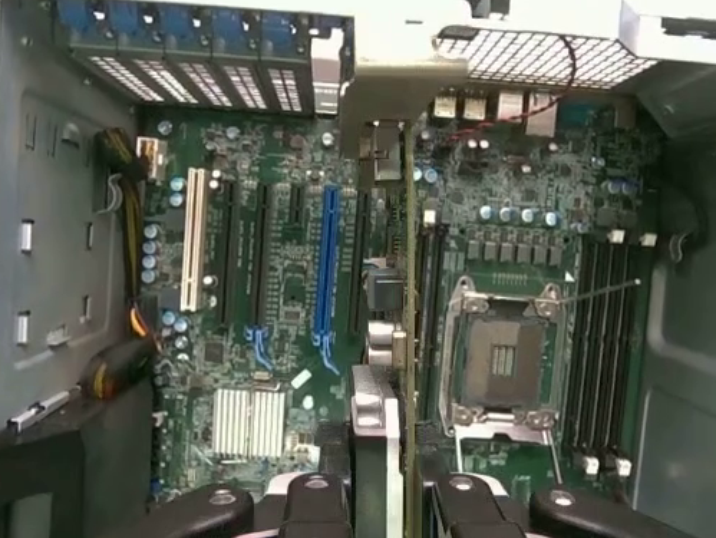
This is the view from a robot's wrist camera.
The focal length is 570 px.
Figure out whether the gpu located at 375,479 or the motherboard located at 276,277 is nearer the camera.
The gpu.
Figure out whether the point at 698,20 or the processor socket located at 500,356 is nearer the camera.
The point at 698,20.
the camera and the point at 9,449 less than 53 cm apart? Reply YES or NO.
YES.
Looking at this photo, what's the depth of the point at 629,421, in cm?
36.6 cm.
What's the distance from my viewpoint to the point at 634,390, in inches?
14.4 in.
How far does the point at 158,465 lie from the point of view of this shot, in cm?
35.3 cm.
